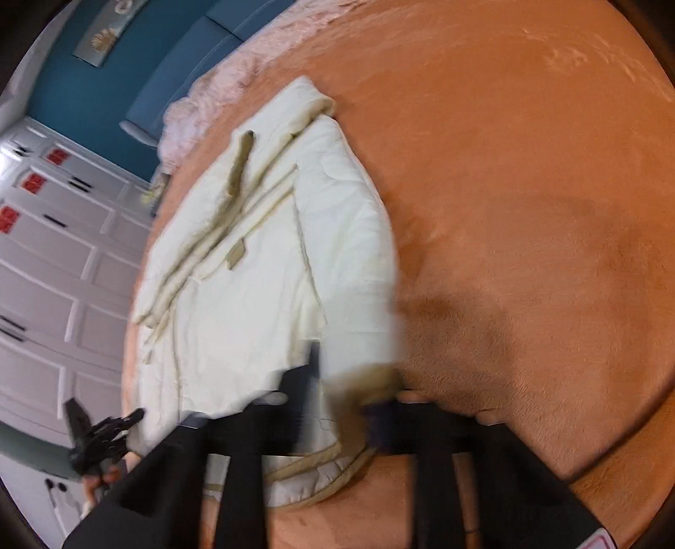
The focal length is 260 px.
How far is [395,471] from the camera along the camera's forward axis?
0.100 meters

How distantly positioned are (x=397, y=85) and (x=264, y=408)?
0.290m

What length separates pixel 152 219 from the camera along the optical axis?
1.645 m

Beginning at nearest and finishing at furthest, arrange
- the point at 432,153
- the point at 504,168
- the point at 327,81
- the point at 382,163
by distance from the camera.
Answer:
the point at 504,168, the point at 432,153, the point at 382,163, the point at 327,81

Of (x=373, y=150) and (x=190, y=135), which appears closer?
(x=373, y=150)

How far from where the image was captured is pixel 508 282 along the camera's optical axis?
4.01 inches

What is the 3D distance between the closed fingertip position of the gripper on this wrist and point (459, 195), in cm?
11.0

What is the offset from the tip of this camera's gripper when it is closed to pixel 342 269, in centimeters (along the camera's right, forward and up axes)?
(0.0, 0.3, 4.4)

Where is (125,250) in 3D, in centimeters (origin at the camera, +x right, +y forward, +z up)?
(-145.1, 132.4, 22.5)

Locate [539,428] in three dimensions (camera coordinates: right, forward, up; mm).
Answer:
(82, 71, -59)

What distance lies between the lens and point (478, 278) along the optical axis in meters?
0.112

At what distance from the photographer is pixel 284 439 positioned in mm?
66

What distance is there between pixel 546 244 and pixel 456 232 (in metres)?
0.049

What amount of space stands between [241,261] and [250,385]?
4.60 inches

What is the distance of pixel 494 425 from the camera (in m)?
0.060

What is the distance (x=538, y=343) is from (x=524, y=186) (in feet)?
0.269

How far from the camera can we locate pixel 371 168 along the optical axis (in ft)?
0.603

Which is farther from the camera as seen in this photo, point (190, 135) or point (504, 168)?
point (190, 135)

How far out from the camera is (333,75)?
324 millimetres

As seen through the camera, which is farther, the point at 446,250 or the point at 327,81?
the point at 327,81

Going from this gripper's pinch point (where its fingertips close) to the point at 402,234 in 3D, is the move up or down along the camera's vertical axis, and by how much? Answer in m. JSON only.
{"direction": "up", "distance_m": 0.065}

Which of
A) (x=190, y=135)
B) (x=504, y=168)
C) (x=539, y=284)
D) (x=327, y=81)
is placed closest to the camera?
(x=539, y=284)

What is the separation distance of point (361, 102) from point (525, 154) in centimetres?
19.2

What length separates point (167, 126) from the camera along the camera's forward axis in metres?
1.147

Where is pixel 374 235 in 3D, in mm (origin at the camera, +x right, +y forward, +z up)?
(17, 128, 24)

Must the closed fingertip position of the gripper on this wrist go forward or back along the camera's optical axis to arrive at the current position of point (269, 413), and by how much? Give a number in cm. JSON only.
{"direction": "back", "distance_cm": 5.9}

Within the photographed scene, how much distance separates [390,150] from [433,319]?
13.1 centimetres
